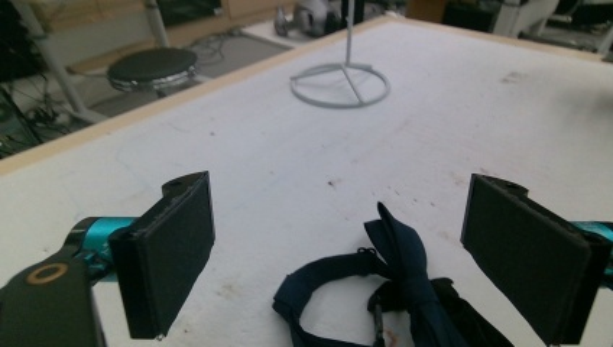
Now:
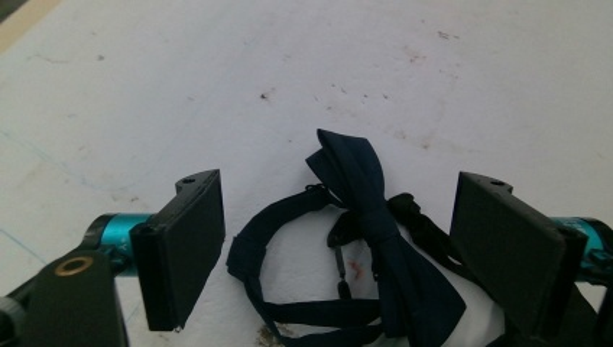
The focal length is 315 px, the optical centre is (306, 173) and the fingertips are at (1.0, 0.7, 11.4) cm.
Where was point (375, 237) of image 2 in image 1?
[416, 300]
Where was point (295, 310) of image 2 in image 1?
[330, 345]
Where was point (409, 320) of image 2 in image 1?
out of view
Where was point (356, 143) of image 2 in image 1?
[406, 227]
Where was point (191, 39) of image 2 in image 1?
[282, 136]
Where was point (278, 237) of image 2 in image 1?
[322, 291]
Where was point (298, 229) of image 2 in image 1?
[342, 289]
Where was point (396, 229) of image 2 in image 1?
[437, 297]
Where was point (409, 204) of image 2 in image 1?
[449, 288]
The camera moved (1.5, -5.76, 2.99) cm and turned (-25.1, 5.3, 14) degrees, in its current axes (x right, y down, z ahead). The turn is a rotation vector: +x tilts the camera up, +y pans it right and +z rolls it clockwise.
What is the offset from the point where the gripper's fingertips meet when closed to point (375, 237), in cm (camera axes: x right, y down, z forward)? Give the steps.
Match in image 1: (416, 300)
Lens distortion: small
With the camera's turn undone = (416, 300) rotated by (25.1, -5.3, -14) degrees = (388, 132)
Disparity in y = 132 - 237 = -105 px
Pixels from centre = 132 - 173 = -41 px
Depth = (focal length × move down - pixels from centre × move ahead) / disparity = (315 × (-5.76) - (-41) × 2.99) / (-105) = (-1814.4 - (-122.59)) / (-105) = -1691.81 / (-105) = 16.1 cm
Right of the camera = (x - centre x) × depth / focal length = (375 - 306) × 16.1 / 315 = 3.5 cm
Down from the camera = (y - centre y) × depth / focal length = (237 - 173) × 16.1 / 315 = 3.3 cm
From the fingertips = (right, down, depth) - fingertips = (3.5, 3.3, 16.1) - (1.0, 0.7, 11.4) = (2.5, 2.6, 4.7) cm
Would the fingertips close on that exact spot? no
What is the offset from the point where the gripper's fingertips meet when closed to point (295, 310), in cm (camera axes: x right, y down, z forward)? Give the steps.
Match in image 1: (330, 345)
Lens distortion: small
With the camera's turn undone = (330, 345) rotated by (25.1, -5.3, -14) degrees = (320, 187)
Disparity in y = 187 - 310 = -123 px
Pixels from centre = 187 - 173 = 14 px
Depth = (focal length × move down - pixels from centre × move ahead) / disparity = (315 × (-5.76) - 14 × 2.99) / (-123) = (-1814.4 - 41.86) / (-123) = -1856.26 / (-123) = 15.1 cm
Right of the camera = (x - centre x) × depth / focal length = (295 - 306) × 15.1 / 315 = -0.5 cm
Down from the camera = (y - centre y) × depth / focal length = (310 - 173) × 15.1 / 315 = 6.6 cm
From the fingertips = (right, down, depth) - fingertips = (-0.5, 6.6, 15.1) - (1.0, 0.7, 11.4) = (-1.5, 5.9, 3.7) cm
Would the fingertips close on that exact spot? no
